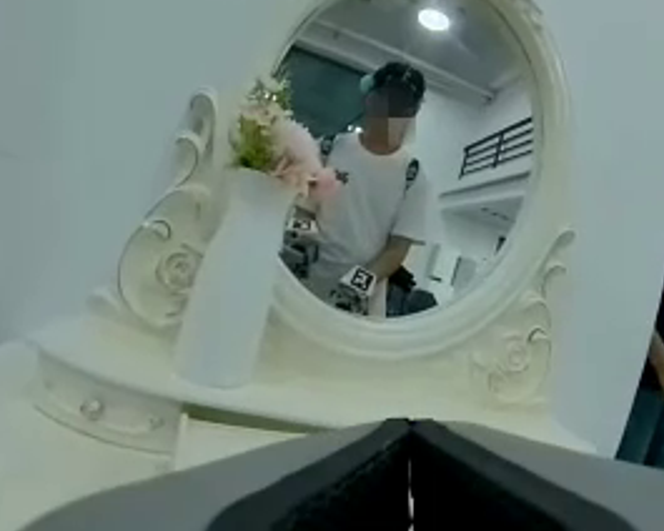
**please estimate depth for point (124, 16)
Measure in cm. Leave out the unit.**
45.7

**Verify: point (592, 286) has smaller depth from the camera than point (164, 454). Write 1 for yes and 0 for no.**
0

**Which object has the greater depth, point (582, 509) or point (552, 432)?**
point (552, 432)

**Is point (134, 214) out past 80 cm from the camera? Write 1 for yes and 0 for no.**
0

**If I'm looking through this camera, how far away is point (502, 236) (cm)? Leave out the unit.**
57.4

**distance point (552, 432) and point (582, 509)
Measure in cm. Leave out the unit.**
59.8

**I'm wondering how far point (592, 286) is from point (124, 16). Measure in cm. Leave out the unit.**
87.6

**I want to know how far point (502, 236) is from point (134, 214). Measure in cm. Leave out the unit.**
54.7

